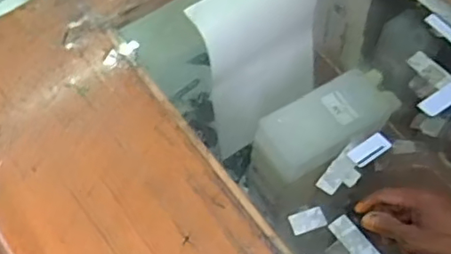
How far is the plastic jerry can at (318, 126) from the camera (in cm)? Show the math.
Endpoints: (266, 160), (389, 91)
True size ~ 21.2 cm
Apparent size = sqrt((389 - 266)**2 + (160 - 91)**2) = 141 px
Focal length ~ 570 px
Depth = focal length * true size / apparent size = 570 * 21.2 / 141 = 85.7 cm
